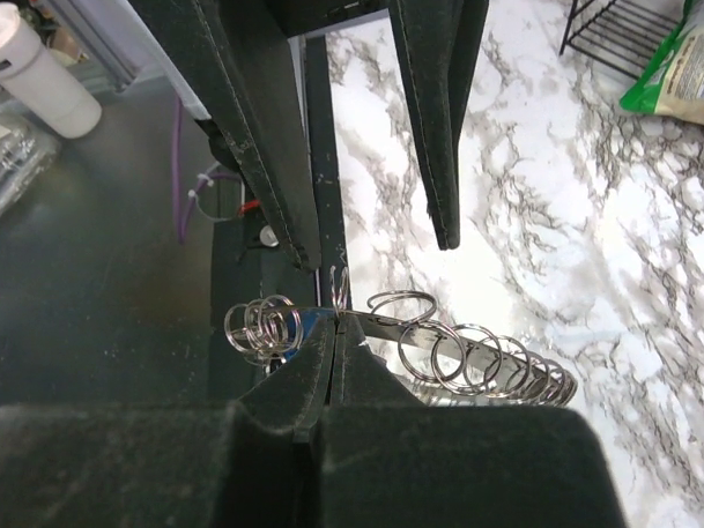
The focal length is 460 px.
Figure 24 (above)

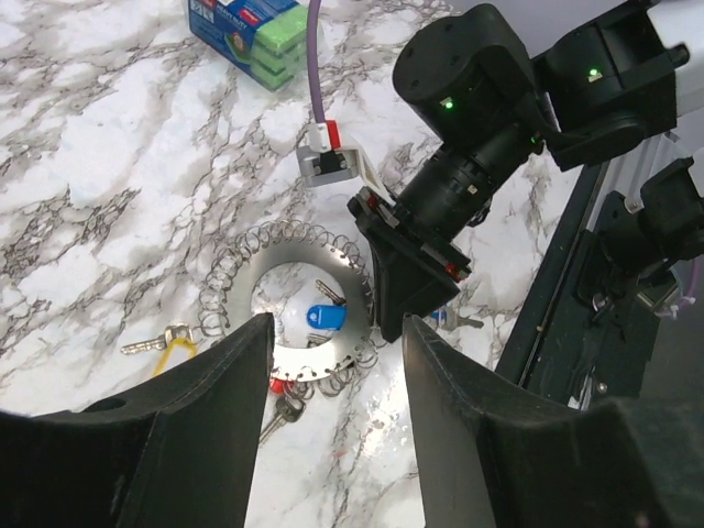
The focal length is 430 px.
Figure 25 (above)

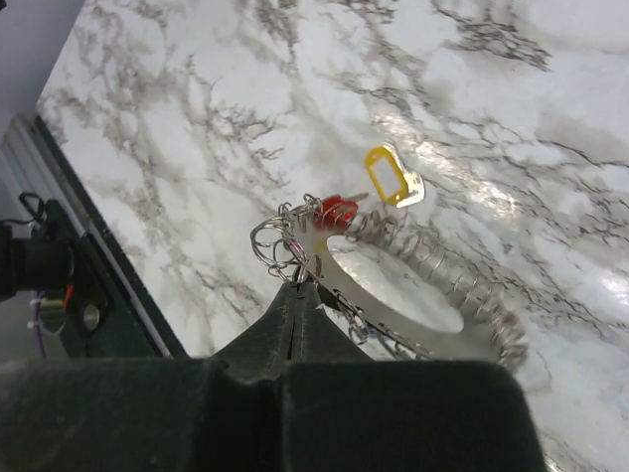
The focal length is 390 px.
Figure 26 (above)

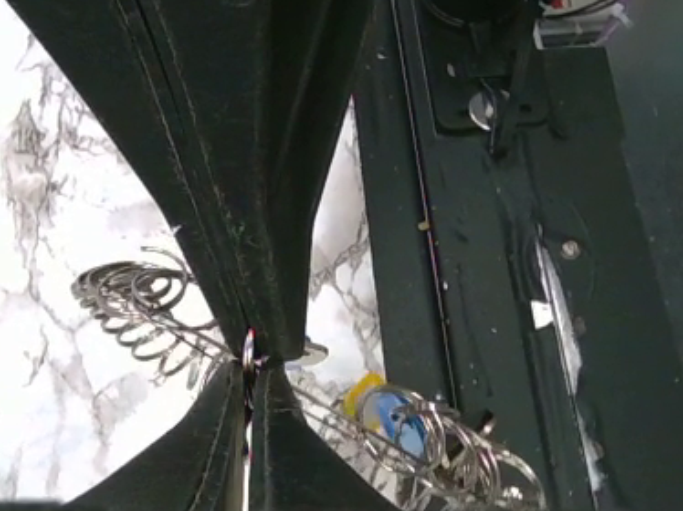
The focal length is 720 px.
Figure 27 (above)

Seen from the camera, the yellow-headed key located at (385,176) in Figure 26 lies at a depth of 11.8 inches.
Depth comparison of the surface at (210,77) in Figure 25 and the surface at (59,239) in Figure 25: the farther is the surface at (210,77) in Figure 25.
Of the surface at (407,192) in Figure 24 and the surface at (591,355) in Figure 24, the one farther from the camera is the surface at (407,192) in Figure 24.
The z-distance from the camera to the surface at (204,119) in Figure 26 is 15.8 inches.
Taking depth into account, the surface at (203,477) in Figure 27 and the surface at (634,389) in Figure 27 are 14.2 inches apart.
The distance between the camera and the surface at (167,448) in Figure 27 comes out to 3.8 inches.
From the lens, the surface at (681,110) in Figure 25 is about 10.2 inches away.
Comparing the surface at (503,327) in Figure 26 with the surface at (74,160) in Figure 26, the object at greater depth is the surface at (74,160) in Figure 26.
